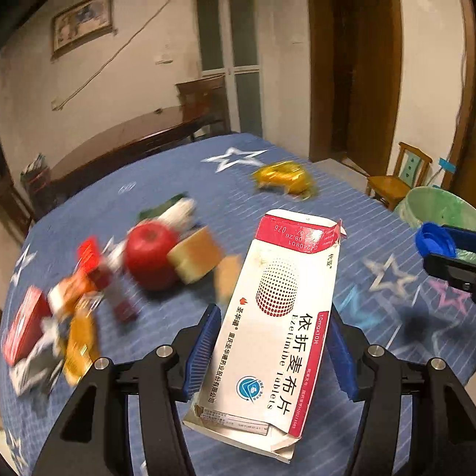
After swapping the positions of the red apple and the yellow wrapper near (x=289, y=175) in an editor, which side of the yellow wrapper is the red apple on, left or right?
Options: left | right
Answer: right
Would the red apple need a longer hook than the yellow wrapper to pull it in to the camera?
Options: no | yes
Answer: no
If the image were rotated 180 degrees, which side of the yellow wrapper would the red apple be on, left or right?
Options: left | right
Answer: right
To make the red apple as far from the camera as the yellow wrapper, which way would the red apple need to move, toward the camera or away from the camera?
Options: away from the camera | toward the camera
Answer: away from the camera
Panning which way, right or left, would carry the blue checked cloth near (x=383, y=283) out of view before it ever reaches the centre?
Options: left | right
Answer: left
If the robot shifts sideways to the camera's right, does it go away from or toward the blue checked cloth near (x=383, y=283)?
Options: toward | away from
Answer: toward
